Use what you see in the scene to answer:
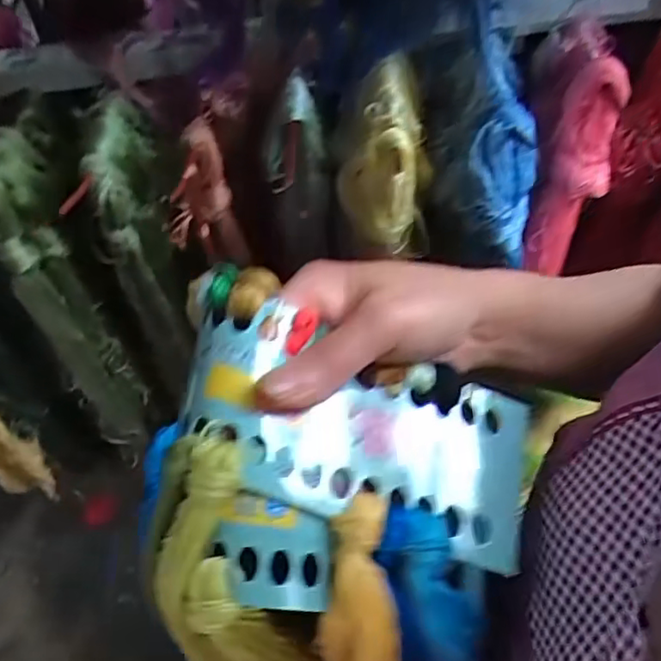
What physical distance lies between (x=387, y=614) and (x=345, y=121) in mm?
512

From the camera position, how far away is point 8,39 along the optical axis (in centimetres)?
73.4

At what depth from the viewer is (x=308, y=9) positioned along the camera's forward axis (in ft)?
2.12

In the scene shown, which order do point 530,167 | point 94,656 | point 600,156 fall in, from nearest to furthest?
point 530,167 → point 600,156 → point 94,656

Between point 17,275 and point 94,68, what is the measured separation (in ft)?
0.75

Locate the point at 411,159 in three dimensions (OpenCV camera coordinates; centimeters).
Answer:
(7.2, -15.3, 56.4)

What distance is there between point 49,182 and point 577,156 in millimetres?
541

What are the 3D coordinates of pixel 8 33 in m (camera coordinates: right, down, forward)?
(-0.375, -0.345, 0.733)

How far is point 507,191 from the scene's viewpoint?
22.55 inches

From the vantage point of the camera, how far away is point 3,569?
4.246 feet

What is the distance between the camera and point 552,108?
0.67 metres

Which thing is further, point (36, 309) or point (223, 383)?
point (36, 309)

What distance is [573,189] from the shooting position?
25.53 inches

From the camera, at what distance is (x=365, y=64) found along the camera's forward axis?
24.51 inches

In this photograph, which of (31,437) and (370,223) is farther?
(31,437)

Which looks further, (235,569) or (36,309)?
(36,309)

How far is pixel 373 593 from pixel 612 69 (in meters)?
0.54

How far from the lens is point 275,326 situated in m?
0.28

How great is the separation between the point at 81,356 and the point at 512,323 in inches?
24.37

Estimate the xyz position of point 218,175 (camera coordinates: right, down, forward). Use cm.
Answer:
(-11.3, -15.6, 63.5)

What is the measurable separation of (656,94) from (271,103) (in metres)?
0.40

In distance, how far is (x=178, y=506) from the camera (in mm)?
260

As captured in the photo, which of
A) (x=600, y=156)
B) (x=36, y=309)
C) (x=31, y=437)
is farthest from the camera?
(x=31, y=437)
